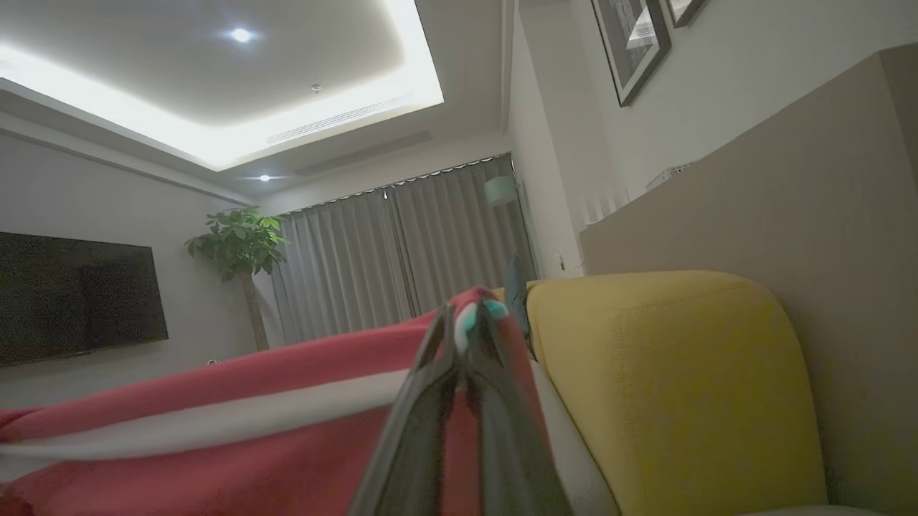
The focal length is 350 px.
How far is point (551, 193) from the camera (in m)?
2.232
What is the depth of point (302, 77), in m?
2.638
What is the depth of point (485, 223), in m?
3.879
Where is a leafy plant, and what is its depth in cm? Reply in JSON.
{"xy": [240, 242], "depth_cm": 325.5}
